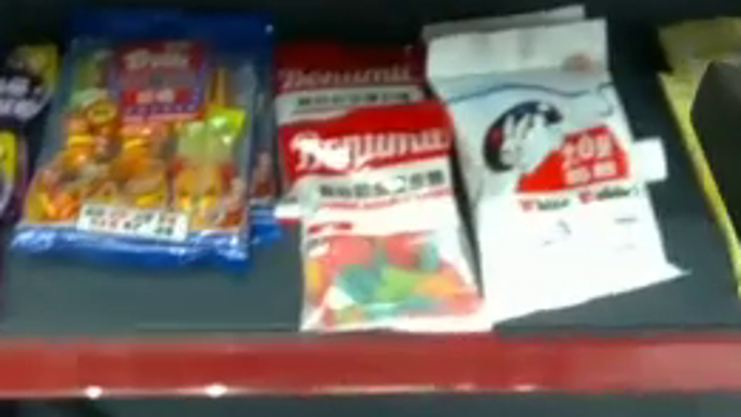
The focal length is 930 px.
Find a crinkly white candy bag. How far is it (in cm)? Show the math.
Position in the image: (552, 177)
Endpoints: (518, 30), (585, 299)
Size in pixels = √((585 − 518)² + (299 − 30)²) = 277 px
Physical size ≈ 20.6 cm
Distance from the camera = focal length × physical size ÷ size in pixels = 930 × 20.6 ÷ 277 = 69.2 cm
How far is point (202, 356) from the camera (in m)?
0.599
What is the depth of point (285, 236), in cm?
64.1
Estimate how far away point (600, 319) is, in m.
0.610
